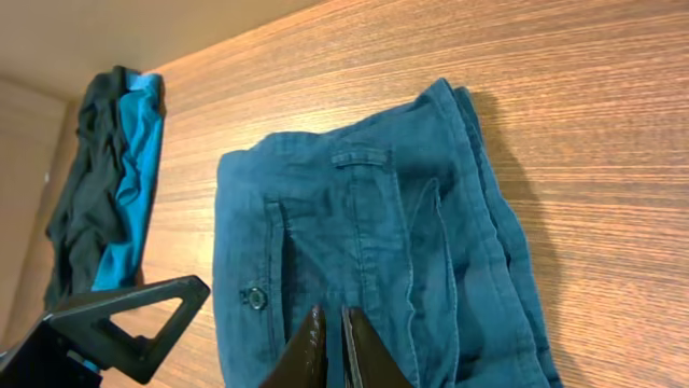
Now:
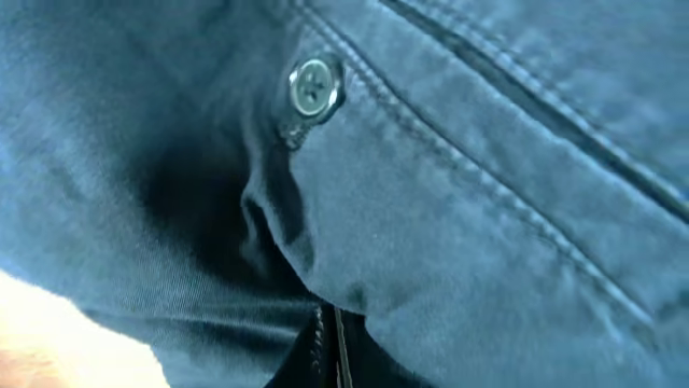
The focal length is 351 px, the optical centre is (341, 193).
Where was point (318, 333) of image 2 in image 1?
on the gripper
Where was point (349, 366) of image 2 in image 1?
on the gripper
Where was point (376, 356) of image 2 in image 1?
on the gripper
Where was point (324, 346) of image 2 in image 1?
on the gripper
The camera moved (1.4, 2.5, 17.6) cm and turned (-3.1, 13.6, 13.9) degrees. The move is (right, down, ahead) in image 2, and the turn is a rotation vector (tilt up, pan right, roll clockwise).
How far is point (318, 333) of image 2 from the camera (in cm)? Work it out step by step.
Match in image 1: it moves with the camera, so can't triangulate
Depth ≈ 7.4 cm
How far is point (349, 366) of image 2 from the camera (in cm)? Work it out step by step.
Match in image 1: it moves with the camera, so can't triangulate
Depth ≈ 6.1 cm
